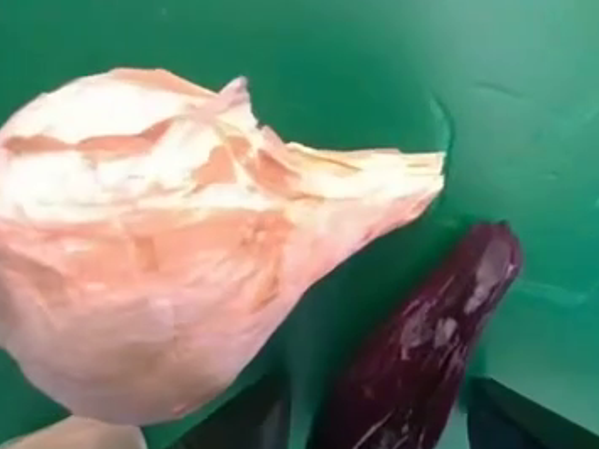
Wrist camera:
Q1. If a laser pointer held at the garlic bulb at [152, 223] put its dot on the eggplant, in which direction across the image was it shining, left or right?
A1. Right

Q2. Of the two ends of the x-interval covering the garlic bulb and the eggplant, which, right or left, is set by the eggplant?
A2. Right

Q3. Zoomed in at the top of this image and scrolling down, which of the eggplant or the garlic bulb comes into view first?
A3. The garlic bulb

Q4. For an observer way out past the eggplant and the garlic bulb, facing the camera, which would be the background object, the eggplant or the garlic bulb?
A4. The garlic bulb

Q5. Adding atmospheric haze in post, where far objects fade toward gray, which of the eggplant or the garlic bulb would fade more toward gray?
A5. The eggplant

